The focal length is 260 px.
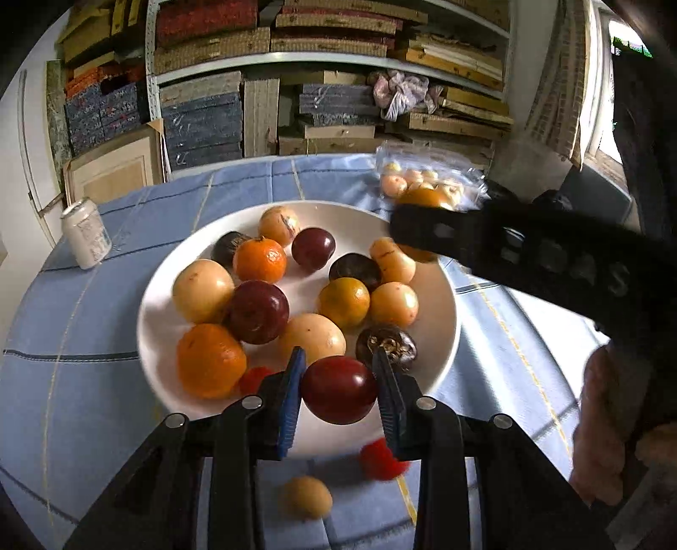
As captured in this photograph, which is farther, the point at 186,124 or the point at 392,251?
the point at 186,124

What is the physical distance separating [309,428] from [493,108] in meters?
1.672

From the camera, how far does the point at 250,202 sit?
0.356 meters

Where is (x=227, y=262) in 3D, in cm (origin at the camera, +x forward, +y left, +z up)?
(22.5, 10.5, 2.4)

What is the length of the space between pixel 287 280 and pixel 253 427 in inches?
6.85

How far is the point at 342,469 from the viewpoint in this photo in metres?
0.131

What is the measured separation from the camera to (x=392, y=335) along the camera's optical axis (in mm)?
166

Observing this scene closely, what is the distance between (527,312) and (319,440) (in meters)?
0.248

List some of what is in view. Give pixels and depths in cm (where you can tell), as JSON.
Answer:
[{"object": "dark red plum", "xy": [338, 389], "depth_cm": 9.3}, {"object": "white can", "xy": [86, 238]}, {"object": "white bowl", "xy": [440, 296], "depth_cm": 20.0}, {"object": "small red fruit", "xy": [383, 458], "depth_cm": 11.7}, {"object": "blue tablecloth", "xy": [85, 338]}, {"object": "pale yellow fruit", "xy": [306, 497], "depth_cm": 10.1}]

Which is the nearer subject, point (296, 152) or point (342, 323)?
point (342, 323)

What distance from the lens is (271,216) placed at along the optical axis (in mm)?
245

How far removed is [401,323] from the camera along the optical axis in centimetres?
18.4

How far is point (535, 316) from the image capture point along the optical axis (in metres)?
0.226

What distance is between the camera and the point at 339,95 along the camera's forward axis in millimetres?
967

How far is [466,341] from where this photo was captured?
0.664 feet

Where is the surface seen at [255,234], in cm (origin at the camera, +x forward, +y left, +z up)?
(26.6, 9.1, 5.7)

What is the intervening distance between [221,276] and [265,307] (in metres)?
0.039
